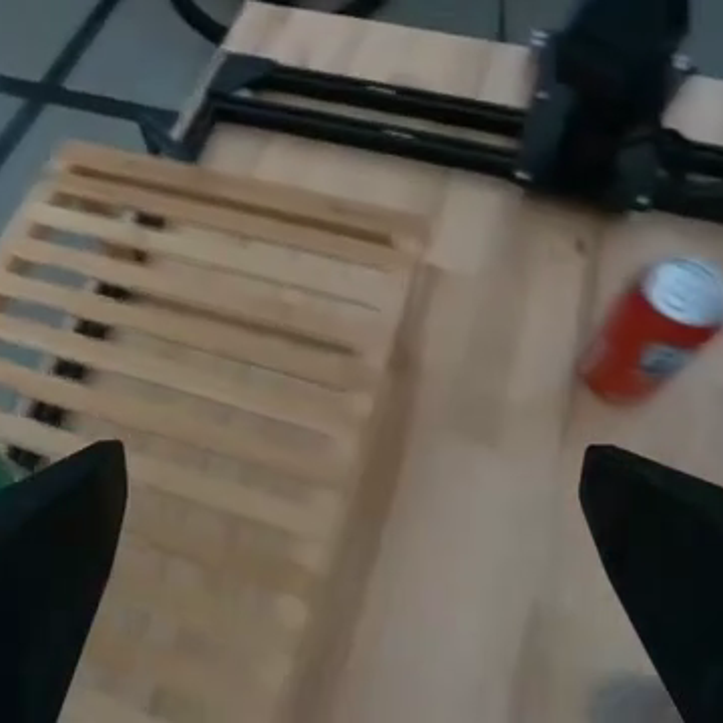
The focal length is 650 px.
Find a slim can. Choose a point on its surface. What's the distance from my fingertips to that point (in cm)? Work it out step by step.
Where the fingertips would meet: pixel (371, 482), depth ≈ 11.0 cm
Slim can: pixel (665, 320), depth ≈ 41.1 cm
Ahead = object depth - fingertip depth = 41.1 - 11.0 = 30.1 cm
Right of the fingertips ≈ 21.5 cm
Down from the fingertips ≈ -5.0 cm
Straight-line distance = √(ahead² + right² + down²) = √(30.1² + 21.5² + (-5.0)²) = 37.3 cm
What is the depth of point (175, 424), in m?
0.341
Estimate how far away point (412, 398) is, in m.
0.525
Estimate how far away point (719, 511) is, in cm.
8.0
